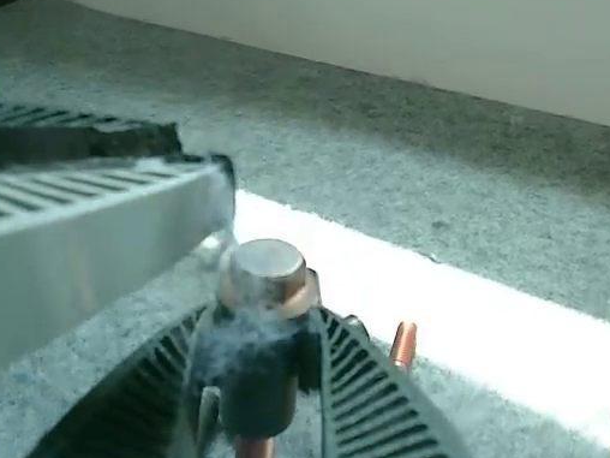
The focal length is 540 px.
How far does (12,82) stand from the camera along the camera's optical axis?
0.48 meters

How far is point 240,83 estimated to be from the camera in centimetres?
47.5

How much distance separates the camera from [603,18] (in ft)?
1.23

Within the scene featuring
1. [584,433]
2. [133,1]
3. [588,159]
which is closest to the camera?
[584,433]

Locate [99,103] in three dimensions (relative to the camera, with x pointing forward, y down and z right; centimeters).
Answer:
(44.7, -10.4, -17.2)

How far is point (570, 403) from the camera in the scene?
0.24 m

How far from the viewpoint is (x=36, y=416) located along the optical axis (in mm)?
232

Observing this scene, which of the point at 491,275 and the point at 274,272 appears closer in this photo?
the point at 274,272

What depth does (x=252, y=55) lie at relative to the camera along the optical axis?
0.52 metres

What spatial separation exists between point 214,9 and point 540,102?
1.055ft

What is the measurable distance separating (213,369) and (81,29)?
57.1cm

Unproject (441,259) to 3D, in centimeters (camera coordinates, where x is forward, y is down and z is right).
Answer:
(30.4, 1.7, 7.6)

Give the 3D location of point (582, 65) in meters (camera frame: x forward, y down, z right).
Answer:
(0.398, -0.119, 0.202)

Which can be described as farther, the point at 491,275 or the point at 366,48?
the point at 366,48

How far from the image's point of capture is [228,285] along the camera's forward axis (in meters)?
0.11

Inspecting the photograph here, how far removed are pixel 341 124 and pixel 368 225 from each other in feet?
0.40

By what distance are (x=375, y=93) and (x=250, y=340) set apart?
1.246ft

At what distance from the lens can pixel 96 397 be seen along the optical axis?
0.292 ft

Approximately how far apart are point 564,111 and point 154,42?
15.33 inches

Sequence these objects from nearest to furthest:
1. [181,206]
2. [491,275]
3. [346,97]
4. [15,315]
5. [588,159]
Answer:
1. [15,315]
2. [181,206]
3. [491,275]
4. [588,159]
5. [346,97]

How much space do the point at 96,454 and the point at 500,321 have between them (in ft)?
0.75

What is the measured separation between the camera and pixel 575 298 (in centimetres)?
28.2

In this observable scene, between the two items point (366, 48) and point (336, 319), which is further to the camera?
point (366, 48)
